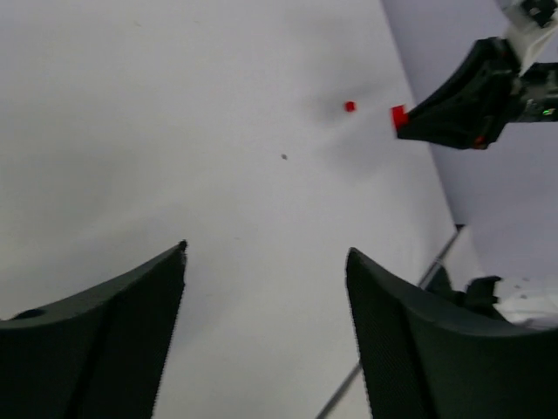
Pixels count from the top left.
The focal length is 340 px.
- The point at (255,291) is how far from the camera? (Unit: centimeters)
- About 43.5 centimeters from the camera.
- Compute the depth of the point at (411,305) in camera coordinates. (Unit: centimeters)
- It's about 8.4 centimeters away.
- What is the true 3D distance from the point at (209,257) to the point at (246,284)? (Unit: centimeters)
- About 6.2 centimeters.
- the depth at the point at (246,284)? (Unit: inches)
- Its depth is about 16.8 inches.
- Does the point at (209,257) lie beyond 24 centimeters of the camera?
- Yes.
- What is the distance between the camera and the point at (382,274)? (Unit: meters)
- Looks like 0.110 meters.
